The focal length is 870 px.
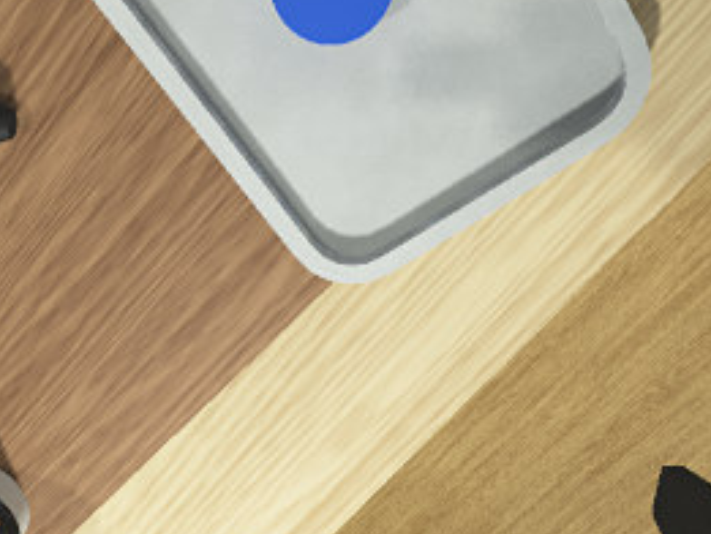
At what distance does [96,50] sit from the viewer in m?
0.299

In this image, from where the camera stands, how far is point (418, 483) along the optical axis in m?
1.574

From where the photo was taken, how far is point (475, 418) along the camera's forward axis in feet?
4.959

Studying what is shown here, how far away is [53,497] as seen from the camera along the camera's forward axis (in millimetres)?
388

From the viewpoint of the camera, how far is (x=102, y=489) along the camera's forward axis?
1.268 feet

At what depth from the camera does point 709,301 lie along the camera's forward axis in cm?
142.2
